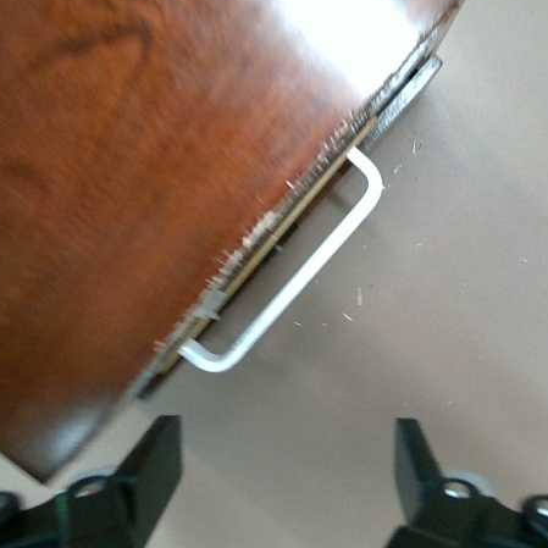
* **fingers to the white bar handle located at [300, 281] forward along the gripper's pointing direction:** 154 millimeters.
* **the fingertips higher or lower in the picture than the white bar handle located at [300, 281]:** Lower.
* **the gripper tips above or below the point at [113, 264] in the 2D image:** Below.
